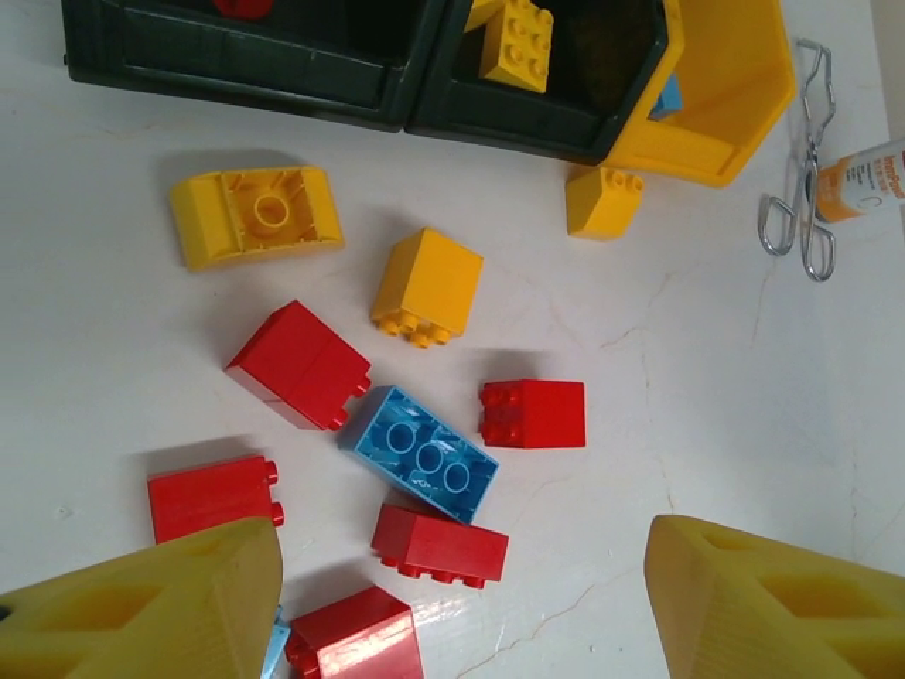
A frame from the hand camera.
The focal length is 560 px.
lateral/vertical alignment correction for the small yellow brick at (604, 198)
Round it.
8 centimetres right and 1 centimetre up

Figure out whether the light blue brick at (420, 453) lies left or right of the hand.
left

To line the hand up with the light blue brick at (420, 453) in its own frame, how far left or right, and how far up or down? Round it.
2 centimetres left / 8 centimetres down

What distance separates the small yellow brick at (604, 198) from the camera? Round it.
about 30 centimetres

